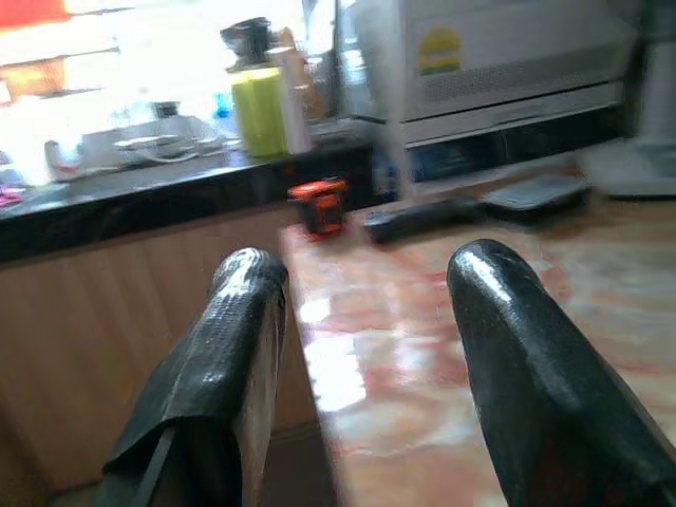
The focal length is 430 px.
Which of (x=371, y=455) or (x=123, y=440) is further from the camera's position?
(x=371, y=455)

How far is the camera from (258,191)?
40.05 inches

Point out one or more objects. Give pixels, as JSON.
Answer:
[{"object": "yellow-and-green sticker", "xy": [438, 50]}, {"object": "pale appliance", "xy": [496, 52]}]

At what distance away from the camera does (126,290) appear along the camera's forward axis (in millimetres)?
1026

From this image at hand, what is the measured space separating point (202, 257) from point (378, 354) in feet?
2.36

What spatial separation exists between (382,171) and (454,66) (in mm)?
286

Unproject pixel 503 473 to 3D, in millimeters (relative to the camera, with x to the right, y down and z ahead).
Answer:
(30, 41, 77)

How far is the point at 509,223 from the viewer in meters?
0.67

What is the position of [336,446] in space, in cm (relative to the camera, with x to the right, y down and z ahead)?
(-0.5, 15.5, 33.6)

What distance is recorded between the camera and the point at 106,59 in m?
1.30

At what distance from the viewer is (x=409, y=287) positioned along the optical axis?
54.9 centimetres

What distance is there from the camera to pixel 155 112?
4.498ft

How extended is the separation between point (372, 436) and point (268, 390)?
288 mm

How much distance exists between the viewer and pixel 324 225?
0.76m

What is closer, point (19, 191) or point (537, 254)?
point (537, 254)

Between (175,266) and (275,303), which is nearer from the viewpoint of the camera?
(275,303)

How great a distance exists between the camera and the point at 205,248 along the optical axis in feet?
3.38

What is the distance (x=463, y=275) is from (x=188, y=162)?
1.30 metres
